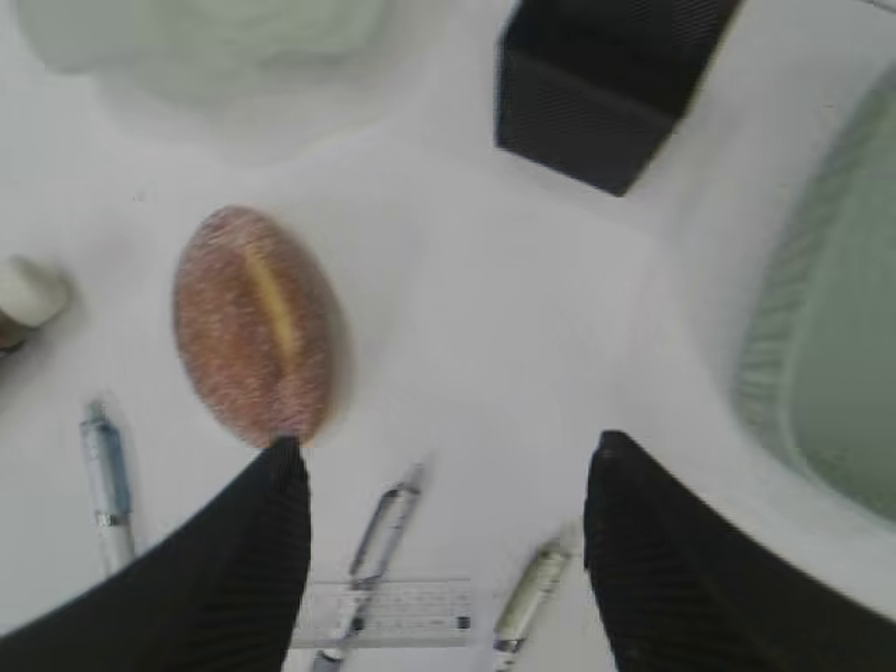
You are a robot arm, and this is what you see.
Is the pale green basket at <816, 377> on the right-hand or left-hand side of the pen holder at <598, 76> in this picture? -> Right.
Will moving the gripper forward by 23 centimeters undershoot the ruler at <415, 615> at the fingertips? Yes or no? -> No.
Tell me if the pale green basket at <816, 377> is up or down from the pen holder at <598, 76> in this photo. -> Down.
Seen from the wrist camera, is moving the ruler at <415, 615> toward the pen holder at <598, 76> a move to the right or to the left? -> Right.
Will moving the gripper forward by 8 centimeters overshoot the pen holder at <598, 76> at the fingertips? Yes or no? -> No.
To place the ruler at <415, 615> at the pen holder at <598, 76>, would a person move it down or up in the picture? -> Up.
Quick check: if the gripper pushes 30 centimeters straight ahead, do the fingertips go beyond the pale green basket at <816, 377>? Yes or no? -> Yes.
